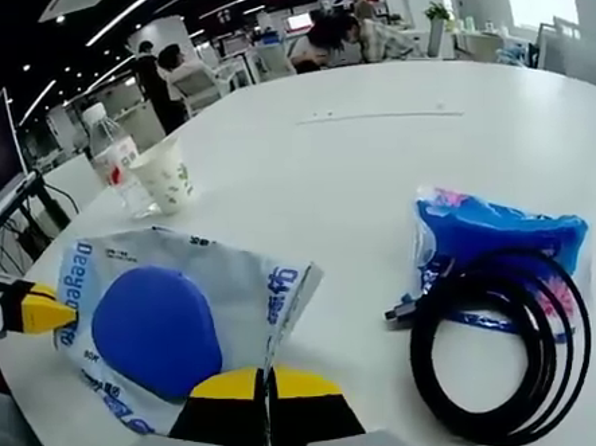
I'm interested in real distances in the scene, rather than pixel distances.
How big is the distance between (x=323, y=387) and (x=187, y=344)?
0.081 m

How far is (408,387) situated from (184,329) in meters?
0.126

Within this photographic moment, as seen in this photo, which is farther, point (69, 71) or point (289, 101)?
point (69, 71)

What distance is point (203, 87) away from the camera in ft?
8.264

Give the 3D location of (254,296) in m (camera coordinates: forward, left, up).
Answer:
(0.136, 0.021, -0.036)

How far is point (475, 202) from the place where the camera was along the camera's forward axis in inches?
7.54

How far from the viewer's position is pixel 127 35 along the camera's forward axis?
13.253 ft

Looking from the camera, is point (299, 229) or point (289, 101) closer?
point (299, 229)

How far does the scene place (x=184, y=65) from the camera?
2308 millimetres

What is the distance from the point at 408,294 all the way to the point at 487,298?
0.055 m

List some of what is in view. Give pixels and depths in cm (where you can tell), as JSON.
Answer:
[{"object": "big blue disc", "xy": [162, 323], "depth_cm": 14.1}, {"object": "coiled black cable", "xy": [501, 339]}, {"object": "red label", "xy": [115, 176], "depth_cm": 32.1}, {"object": "paper cup", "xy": [162, 176], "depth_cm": 31.4}, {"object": "small blue packet", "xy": [497, 227], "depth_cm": 15.1}, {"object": "round white table", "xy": [366, 157], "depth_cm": 33.2}]

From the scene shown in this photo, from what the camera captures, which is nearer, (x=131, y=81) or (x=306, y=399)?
(x=306, y=399)

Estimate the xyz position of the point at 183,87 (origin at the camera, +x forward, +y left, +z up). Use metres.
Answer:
(2.497, 1.116, 1.409)

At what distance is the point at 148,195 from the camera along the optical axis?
361mm

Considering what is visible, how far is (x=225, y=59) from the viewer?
3.282 m

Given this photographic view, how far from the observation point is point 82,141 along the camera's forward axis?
438.0cm

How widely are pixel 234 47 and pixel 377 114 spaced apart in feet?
11.830

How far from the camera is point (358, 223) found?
0.795 ft
